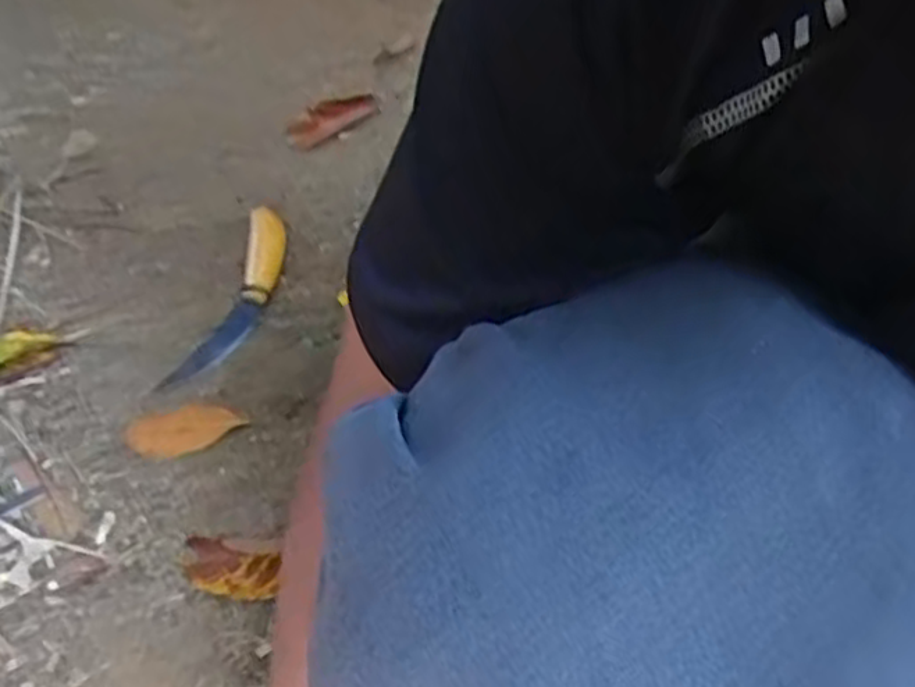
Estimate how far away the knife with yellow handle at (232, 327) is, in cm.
84.2
